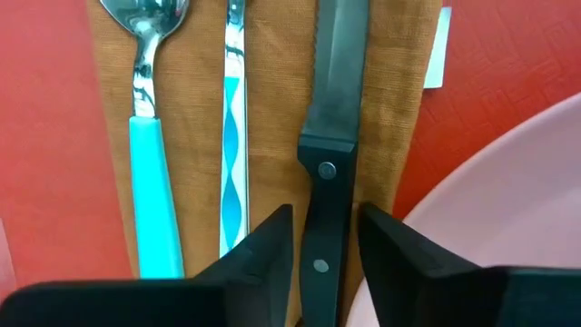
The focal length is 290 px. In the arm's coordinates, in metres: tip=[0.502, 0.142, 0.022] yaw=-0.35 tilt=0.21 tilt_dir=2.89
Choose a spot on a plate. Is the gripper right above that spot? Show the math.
Plate: at (499, 213)
Spot straight below the gripper: (325, 213)
Gap right in the picture: about 0.059 m
Gap up in the picture: about 0.005 m
Picture right, in the arm's axes = (cos(yaw), sin(yaw)) = (cos(-0.35), sin(-0.35)) = (0.939, -0.343)
Picture up, in the arm's axes = (-sin(yaw), cos(yaw)) = (0.343, 0.939)
Move = gap right * picture right + gap up * picture up = 0.059 * (0.939, -0.343) + 0.005 * (0.343, 0.939) = (0.057, -0.016) m
Target = tip + move = (0.502, 0.142) + (0.057, -0.016) = (0.559, 0.126) m
Distance to move = sqrt(0.057^2 + (-0.016)^2) = 0.059 m
Lined up (within 0.02 m)? 0.059 >= 0.02, so no
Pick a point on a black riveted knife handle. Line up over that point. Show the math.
Black riveted knife handle: at (328, 154)
Spot straight below the gripper: (325, 213)
Gap right in the picture: about 0.000 m
Gap up in the picture: about 0.026 m
Picture right, in the arm's axes = (cos(yaw), sin(yaw)) = (cos(-0.35), sin(-0.35)) = (0.939, -0.343)
Picture up, in the arm's axes = (-sin(yaw), cos(yaw)) = (0.343, 0.939)
Move = gap right * picture right + gap up * picture up = 0.000 * (0.939, -0.343) + 0.026 * (0.343, 0.939) = (0.009, 0.024) m
Target = tip + move = (0.502, 0.142) + (0.009, 0.024) = (0.511, 0.166) m
Distance to move = sqrt(0.009^2 + 0.024^2) = 0.026 m
Already lined up (within 0.02 m)? 0.026 >= 0.02, so no
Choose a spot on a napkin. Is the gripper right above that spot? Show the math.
Napkin: at (281, 21)
Spot straight below the gripper: (325, 213)
Gap right in the picture: about -0.017 m
Gap up in the picture: about 0.065 m
Picture right, in the arm's axes = (cos(yaw), sin(yaw)) = (cos(-0.35), sin(-0.35)) = (0.939, -0.343)
Picture up, in the arm's axes = (-sin(yaw), cos(yaw)) = (0.343, 0.939)
Move = gap right * picture right + gap up * picture up = -0.017 * (0.939, -0.343) + 0.065 * (0.343, 0.939) = (0.006, 0.067) m
Target = tip + move = (0.502, 0.142) + (0.006, 0.067) = (0.508, 0.209) m
Distance to move = sqrt(0.006^2 + 0.067^2) = 0.067 m
Lined up (within 0.02 m)? 0.067 >= 0.02, so no
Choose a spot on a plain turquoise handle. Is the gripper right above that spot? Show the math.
Plain turquoise handle: at (156, 222)
Spot straight below the gripper: (325, 213)
Gap right in the picture: about -0.069 m
Gap up in the picture: about -0.010 m
Picture right, in the arm's axes = (cos(yaw), sin(yaw)) = (cos(-0.35), sin(-0.35)) = (0.939, -0.343)
Picture up, in the arm's axes = (-sin(yaw), cos(yaw)) = (0.343, 0.939)
Move = gap right * picture right + gap up * picture up = -0.069 * (0.939, -0.343) + (-0.010) * (0.343, 0.939) = (-0.068, 0.014) m
Target = tip + move = (0.502, 0.142) + (-0.068, 0.014) = (0.434, 0.156) m
Distance to move = sqrt((-0.068)^2 + 0.014^2) = 0.069 m
Lined up (within 0.02 m)? 0.069 >= 0.02, so no
